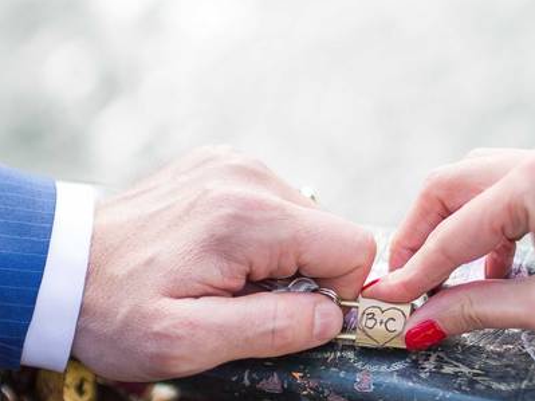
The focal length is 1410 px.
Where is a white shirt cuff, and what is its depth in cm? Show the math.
Location: (62, 279)
Endpoints: (43, 368), (81, 184)
Size in the image = √((81 - 43)² + (368 - 184)²) = 188 px
Real size ≈ 9.2 cm
Distance from the camera = focal length × real size / size in the image = 1410 × 9.2 / 188 = 69.0 cm
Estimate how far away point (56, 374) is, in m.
0.709
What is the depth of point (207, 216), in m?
0.686
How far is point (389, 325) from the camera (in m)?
0.665
